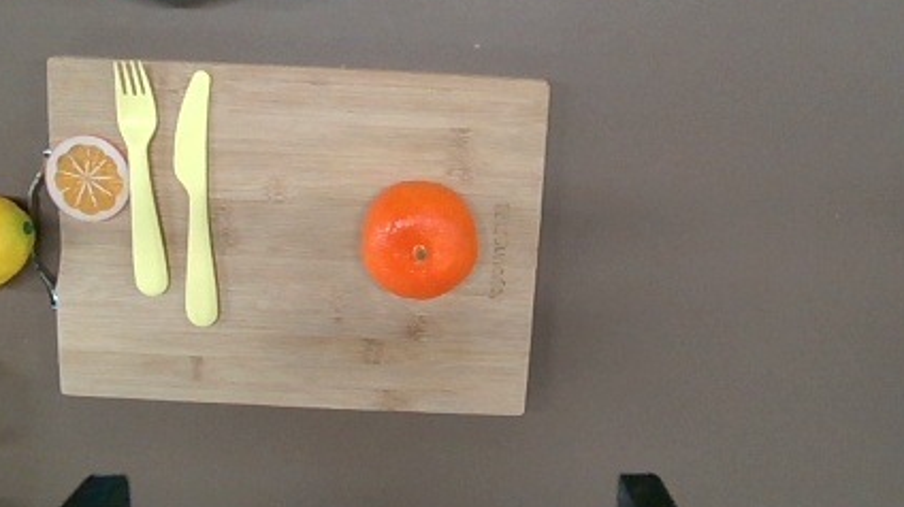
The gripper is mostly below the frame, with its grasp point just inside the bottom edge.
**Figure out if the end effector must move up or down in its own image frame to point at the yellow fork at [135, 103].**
up

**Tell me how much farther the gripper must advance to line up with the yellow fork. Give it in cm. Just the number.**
38.1

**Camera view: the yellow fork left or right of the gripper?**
left

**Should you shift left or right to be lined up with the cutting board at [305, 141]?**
left

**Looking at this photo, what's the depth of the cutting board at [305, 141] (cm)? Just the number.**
54.7

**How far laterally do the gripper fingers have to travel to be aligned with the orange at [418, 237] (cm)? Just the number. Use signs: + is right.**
0.4

